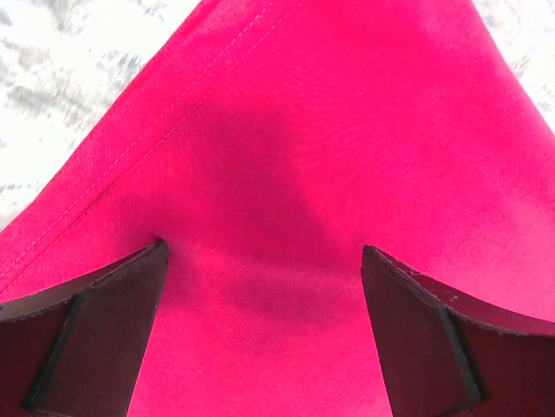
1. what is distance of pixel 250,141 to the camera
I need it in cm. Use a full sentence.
From the lens, pixel 250,141 is about 14.1 cm away.
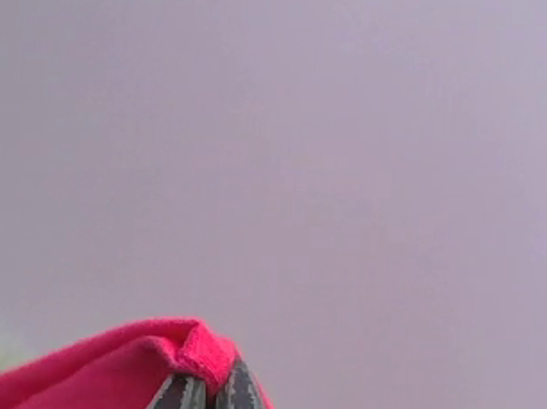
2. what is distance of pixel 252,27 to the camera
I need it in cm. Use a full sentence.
From the lens, pixel 252,27 is about 47.7 cm away.
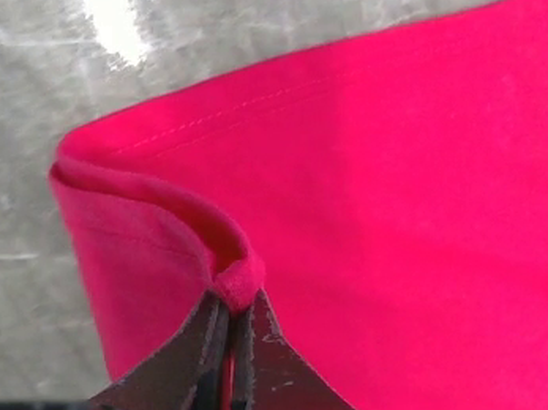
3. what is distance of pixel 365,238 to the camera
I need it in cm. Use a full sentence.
From the lens, pixel 365,238 is about 24.5 cm away.
